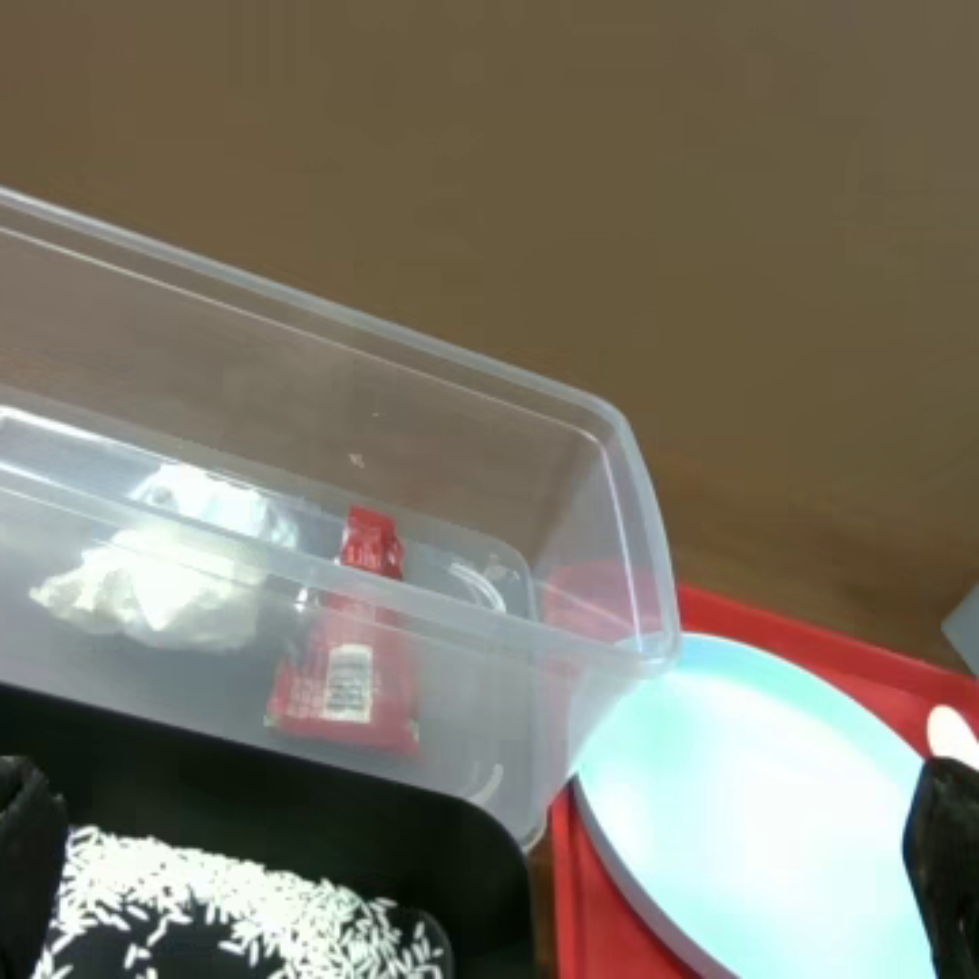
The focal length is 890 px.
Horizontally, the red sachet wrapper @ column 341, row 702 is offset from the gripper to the left.
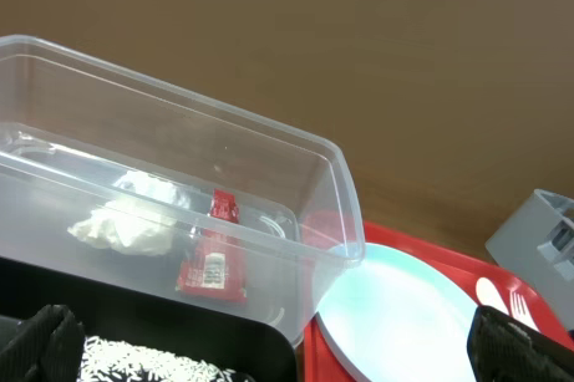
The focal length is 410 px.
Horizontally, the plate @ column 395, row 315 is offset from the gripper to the right.
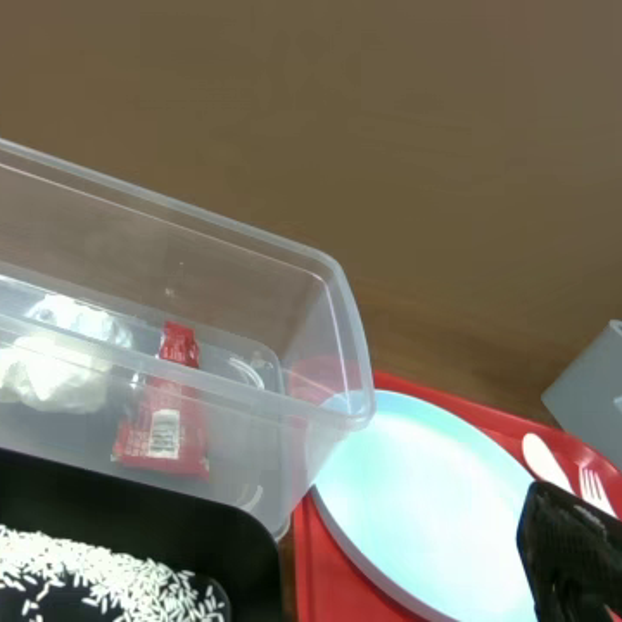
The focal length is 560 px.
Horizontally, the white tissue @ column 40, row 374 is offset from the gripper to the left.
